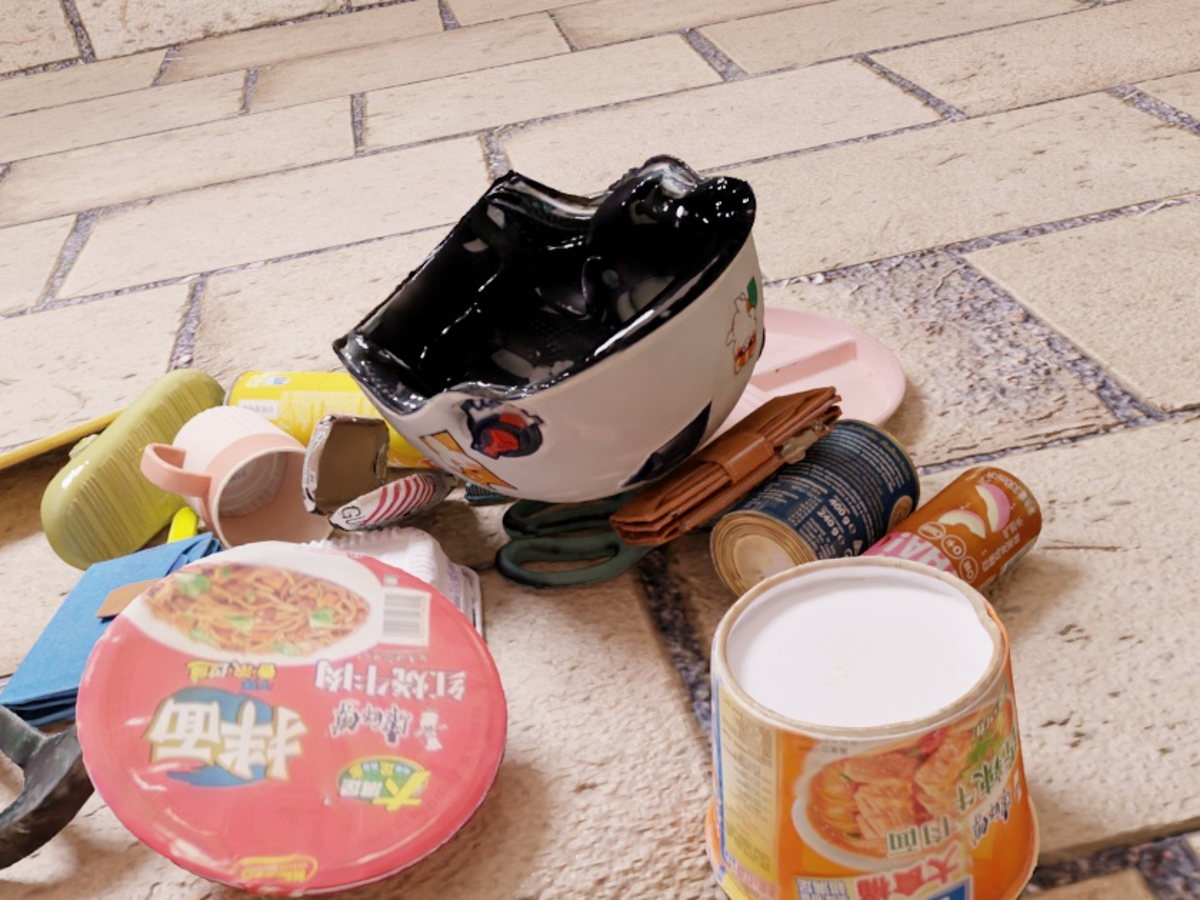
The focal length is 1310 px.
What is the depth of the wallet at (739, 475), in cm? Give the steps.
Endpoints: (624, 541), (838, 393)
True span ~ 14.9 cm
Span in the image = sqrt((838 - 624)**2 + (541 - 393)**2) = 260 px
Distance = focal length * true span / span in the image = 1310 * 14.9 / 260 = 75.1 cm
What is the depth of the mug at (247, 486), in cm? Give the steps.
Endpoints: (189, 420), (325, 538)
True span ~ 11.9 cm
Span in the image = sqrt((325 - 189)**2 + (538 - 420)**2) = 180 px
Distance = focal length * true span / span in the image = 1310 * 11.9 / 180 = 86.6 cm
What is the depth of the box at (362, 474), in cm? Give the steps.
Endpoints: (301, 483), (456, 483)
True span ~ 9.7 cm
Span in the image = 456 - 301 = 155 px
Distance = focal length * true span / span in the image = 1310 * 9.7 / 155 = 82.0 cm
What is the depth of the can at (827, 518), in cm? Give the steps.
Endpoints: (728, 587), (901, 446)
True span ~ 12.7 cm
Span in the image = sqrt((901 - 728)**2 + (587 - 446)**2) = 223 px
Distance = focal length * true span / span in the image = 1310 * 12.7 / 223 = 74.6 cm
